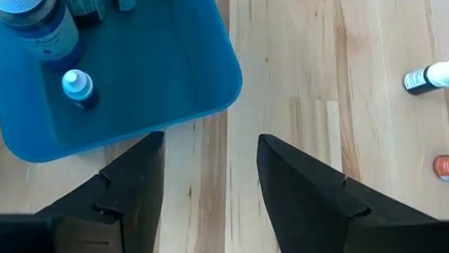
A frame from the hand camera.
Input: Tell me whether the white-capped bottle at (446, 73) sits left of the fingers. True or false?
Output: False
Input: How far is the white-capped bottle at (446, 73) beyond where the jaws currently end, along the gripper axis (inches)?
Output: Estimated 5.1 in.
